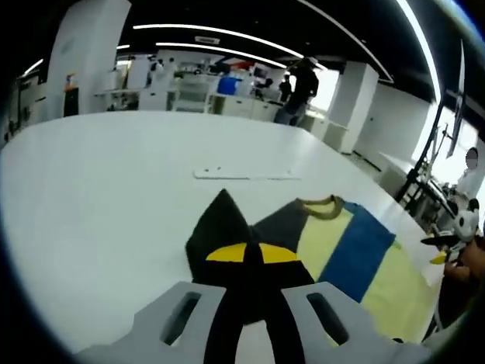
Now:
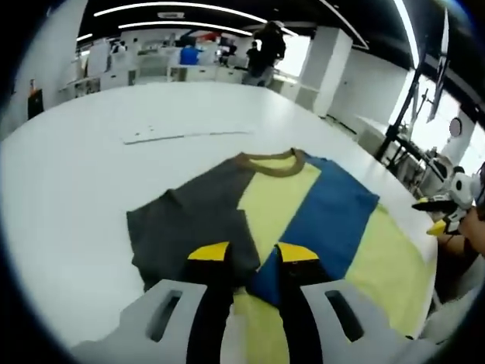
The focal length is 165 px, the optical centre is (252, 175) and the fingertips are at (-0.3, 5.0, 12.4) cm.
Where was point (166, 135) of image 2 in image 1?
[233, 176]
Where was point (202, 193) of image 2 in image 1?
[273, 230]
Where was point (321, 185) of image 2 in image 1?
[353, 226]
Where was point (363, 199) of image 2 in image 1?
[383, 237]
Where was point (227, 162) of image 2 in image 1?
[289, 206]
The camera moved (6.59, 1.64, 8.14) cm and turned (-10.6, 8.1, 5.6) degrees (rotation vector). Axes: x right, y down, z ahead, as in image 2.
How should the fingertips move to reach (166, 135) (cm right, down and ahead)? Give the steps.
In image 1: (233, 176)
Lens distortion: too large to triangulate
Estimated depth ≈ 28.3 cm
Right of the camera ≈ -16.8 cm
Down from the camera ≈ -7.8 cm
Offset = (right, down, depth) - fingertips = (-16.8, -7.8, 28.3) - (-0.3, 5.0, 12.4) = (-16.5, -12.8, 15.9) cm
Would the fingertips close on that exact spot? no
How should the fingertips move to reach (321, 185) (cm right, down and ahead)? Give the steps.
In image 1: (353, 226)
Lens distortion: too large to triangulate
Estimated depth ≈ 26.9 cm
Right of the camera ≈ 11.9 cm
Down from the camera ≈ 1.7 cm
Offset = (right, down, depth) - fingertips = (11.9, 1.7, 26.9) - (-0.3, 5.0, 12.4) = (12.2, -3.3, 14.5) cm
Would the fingertips close on that exact spot? no
